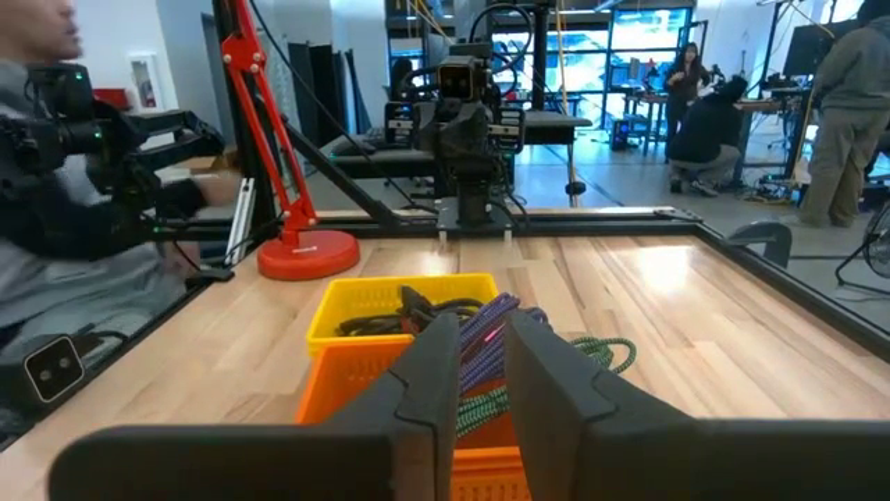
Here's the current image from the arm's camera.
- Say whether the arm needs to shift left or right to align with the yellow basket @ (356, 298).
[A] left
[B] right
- A
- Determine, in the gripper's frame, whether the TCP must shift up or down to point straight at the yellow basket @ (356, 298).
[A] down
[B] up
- A
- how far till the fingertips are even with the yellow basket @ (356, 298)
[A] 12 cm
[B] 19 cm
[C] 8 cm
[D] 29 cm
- D
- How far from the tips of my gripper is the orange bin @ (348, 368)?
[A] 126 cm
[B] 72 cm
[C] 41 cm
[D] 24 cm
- D
